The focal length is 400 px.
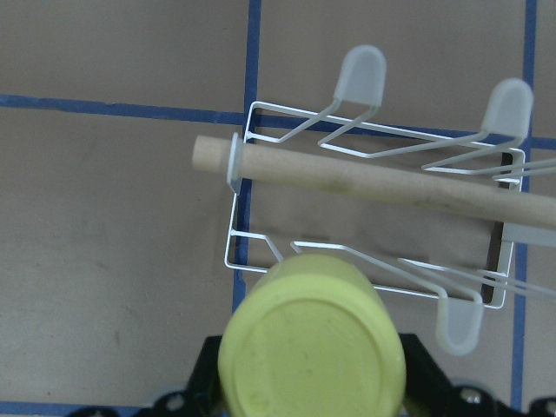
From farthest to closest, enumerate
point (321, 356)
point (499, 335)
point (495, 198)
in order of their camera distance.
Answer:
point (499, 335) → point (495, 198) → point (321, 356)

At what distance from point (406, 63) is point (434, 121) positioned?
5.3cm

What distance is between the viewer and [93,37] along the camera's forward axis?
0.318 metres

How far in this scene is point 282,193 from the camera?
32.5 cm

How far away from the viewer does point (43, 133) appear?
314 mm

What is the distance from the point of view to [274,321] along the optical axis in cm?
13.0

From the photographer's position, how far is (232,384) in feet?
0.419

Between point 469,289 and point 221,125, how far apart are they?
24.3cm

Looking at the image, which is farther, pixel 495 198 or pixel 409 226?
pixel 409 226

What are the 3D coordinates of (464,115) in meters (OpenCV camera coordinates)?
(0.154, -0.078, 0.336)

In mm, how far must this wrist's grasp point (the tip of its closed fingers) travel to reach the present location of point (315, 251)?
168

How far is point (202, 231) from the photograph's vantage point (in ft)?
1.054

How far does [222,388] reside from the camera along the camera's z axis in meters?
0.130

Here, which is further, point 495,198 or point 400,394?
point 495,198

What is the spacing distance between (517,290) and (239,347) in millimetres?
297

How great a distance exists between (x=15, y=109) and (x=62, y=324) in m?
0.171

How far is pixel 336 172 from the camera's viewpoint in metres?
0.154

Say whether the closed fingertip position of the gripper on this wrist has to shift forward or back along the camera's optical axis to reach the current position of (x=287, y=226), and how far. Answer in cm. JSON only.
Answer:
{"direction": "forward", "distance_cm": 16.4}

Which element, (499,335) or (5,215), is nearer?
(5,215)

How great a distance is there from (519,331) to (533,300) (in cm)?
2.9

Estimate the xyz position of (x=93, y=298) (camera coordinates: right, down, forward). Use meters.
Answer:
(-0.146, 0.070, 0.315)

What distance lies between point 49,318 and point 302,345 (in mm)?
265

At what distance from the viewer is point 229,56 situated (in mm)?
325

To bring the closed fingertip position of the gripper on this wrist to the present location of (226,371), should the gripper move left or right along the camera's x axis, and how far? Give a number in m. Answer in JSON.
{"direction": "left", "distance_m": 0.029}

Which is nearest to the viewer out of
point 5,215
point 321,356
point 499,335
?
point 321,356

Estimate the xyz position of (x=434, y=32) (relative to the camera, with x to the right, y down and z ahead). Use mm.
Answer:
(129, -147, 336)

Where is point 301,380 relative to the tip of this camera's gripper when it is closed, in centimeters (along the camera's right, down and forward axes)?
(-0.5, -0.3, -3.2)
